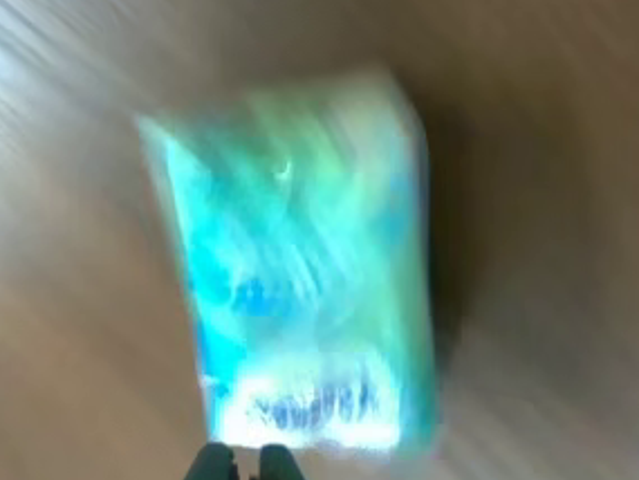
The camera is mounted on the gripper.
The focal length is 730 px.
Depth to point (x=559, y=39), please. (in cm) Close to 14.7 cm.
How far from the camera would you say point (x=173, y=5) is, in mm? Looks like 174 mm.
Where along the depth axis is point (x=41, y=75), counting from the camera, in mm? Estimated at 194 mm.
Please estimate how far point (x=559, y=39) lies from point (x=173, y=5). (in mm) Best guess: 88 mm.
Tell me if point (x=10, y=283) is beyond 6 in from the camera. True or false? true
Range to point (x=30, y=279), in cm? Around 22.0 cm.
